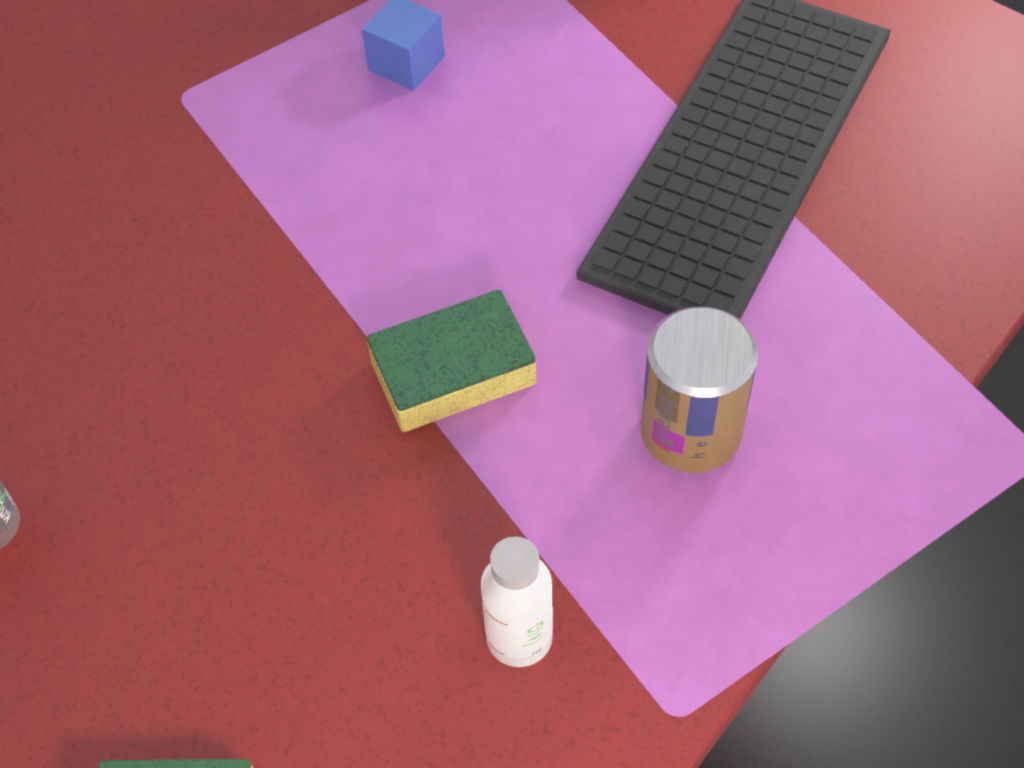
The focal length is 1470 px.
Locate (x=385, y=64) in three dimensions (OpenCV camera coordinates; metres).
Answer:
(-0.109, -0.275, 1.268)

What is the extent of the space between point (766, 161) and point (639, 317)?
0.589 ft

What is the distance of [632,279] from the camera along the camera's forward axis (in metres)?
1.137

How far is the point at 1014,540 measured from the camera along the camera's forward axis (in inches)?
74.97

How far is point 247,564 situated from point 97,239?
33.0 cm

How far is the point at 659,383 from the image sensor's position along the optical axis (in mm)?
984

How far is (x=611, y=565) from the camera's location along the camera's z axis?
1022mm

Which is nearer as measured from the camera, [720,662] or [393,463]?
[720,662]

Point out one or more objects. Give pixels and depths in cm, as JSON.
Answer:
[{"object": "can", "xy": [697, 388], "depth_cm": 97.0}, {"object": "sponge", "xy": [452, 360], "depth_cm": 107.7}]

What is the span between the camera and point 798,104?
4.044ft

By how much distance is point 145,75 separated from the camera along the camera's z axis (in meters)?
1.295

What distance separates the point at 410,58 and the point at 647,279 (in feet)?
0.959

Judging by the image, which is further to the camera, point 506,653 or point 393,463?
point 393,463

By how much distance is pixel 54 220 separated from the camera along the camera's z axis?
1207 millimetres

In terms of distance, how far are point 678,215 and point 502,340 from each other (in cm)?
19.2

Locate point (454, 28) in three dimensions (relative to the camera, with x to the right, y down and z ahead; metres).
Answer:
(-0.051, -0.318, 1.315)

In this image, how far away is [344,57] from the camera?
51.14 inches
